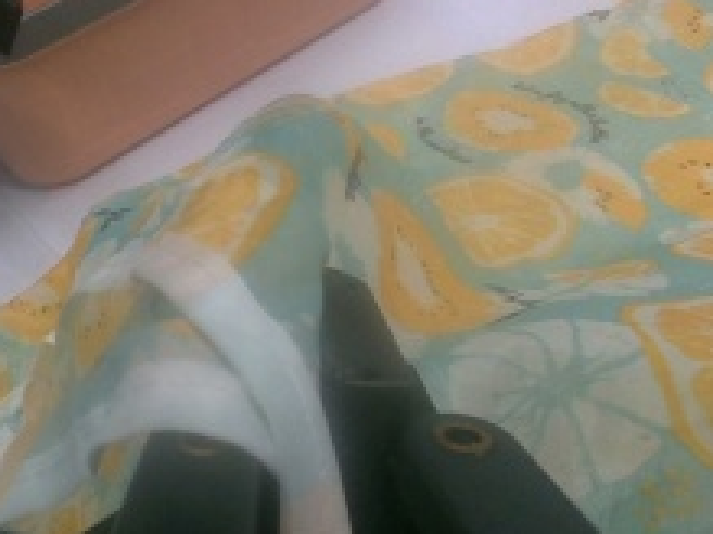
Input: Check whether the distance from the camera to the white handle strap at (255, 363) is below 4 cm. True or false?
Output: False
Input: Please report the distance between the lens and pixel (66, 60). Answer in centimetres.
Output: 28.1
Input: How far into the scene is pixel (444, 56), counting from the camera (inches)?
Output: 14.4
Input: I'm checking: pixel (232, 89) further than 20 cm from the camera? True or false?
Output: True
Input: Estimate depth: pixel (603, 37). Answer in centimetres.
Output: 27.6
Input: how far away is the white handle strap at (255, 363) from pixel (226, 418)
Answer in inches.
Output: 0.3
